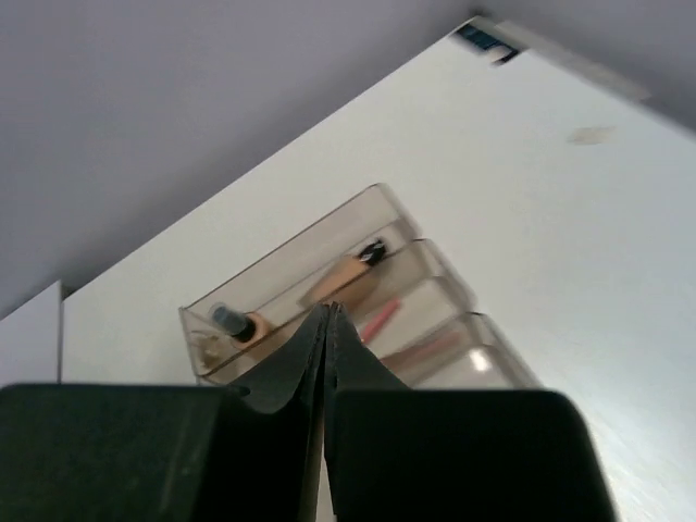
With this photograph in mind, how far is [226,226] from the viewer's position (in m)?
0.547

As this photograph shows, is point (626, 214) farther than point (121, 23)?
No

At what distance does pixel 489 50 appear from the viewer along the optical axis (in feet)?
1.696

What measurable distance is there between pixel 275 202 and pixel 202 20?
22.2 centimetres

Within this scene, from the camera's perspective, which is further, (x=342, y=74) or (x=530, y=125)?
(x=342, y=74)

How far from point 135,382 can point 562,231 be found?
1.528ft

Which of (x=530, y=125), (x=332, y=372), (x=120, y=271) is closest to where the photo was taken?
(x=332, y=372)

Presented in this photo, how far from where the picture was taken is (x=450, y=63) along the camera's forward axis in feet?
1.749

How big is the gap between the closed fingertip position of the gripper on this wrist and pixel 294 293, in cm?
30.2

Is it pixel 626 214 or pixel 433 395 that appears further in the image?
pixel 626 214

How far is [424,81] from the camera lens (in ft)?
1.760

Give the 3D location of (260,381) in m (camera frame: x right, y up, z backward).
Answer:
(-0.017, -0.022, -0.082)

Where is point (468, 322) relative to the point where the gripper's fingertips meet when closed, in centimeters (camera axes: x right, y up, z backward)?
(10.6, -2.9, -20.6)

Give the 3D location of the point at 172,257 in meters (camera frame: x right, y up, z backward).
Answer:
(-0.232, 0.014, -0.560)

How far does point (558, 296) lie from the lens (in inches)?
13.40

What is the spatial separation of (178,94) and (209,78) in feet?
0.139

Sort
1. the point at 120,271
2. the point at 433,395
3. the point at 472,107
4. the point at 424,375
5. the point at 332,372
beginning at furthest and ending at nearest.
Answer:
the point at 120,271, the point at 472,107, the point at 424,375, the point at 332,372, the point at 433,395

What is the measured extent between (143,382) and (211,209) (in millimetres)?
237

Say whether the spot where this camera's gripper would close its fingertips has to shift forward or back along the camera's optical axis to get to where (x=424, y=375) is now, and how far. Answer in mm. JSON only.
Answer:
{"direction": "forward", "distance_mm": 202}

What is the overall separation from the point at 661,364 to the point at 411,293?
0.193 m

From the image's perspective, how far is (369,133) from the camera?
529 millimetres

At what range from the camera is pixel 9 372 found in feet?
1.839

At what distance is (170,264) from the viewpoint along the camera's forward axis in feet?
1.819

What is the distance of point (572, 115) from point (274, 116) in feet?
1.238

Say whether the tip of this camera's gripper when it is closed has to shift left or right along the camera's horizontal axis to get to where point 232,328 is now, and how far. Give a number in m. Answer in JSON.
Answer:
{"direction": "left", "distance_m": 0.090}

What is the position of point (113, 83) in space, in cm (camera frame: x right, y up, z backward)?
(-27.3, 21.4, -49.0)

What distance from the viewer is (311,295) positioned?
0.397m
